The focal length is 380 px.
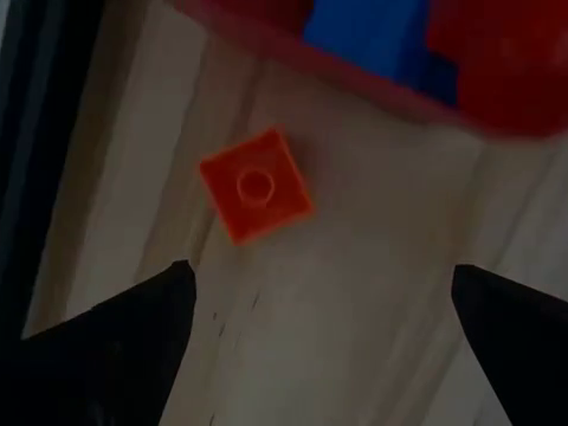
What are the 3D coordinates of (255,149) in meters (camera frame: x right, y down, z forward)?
(-0.010, -0.021, 0.131)

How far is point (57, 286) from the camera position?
170 mm

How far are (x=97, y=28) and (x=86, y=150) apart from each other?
47 millimetres

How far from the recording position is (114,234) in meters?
0.164

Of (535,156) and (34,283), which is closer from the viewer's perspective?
(535,156)

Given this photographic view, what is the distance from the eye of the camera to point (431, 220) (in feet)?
0.489

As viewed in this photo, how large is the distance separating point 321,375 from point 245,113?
0.114 metres

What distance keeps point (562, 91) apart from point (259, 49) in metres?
0.100

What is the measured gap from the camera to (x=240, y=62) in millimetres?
148

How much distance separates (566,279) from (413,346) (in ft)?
0.216

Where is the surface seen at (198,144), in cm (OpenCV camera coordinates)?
(-3.4, -2.7, 15.4)

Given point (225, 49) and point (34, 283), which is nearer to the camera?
point (225, 49)

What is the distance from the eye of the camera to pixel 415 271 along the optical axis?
15.3 centimetres

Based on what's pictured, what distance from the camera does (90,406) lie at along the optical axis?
0.196ft

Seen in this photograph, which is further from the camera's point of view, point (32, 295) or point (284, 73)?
point (32, 295)

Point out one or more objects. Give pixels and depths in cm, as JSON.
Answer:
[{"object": "small orange block", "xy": [257, 187], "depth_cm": 13.4}]

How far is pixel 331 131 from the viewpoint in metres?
0.148

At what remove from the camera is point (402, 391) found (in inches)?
6.34
